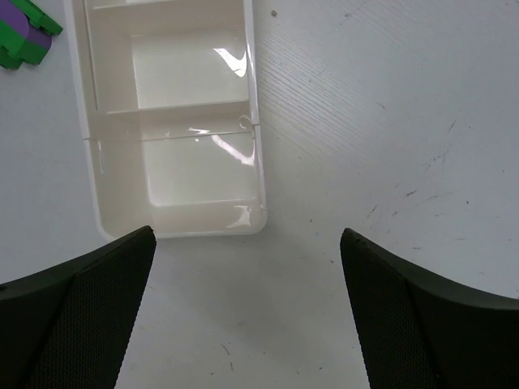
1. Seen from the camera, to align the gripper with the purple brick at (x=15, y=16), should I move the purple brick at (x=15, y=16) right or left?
right
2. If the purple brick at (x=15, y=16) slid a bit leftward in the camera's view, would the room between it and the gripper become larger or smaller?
larger
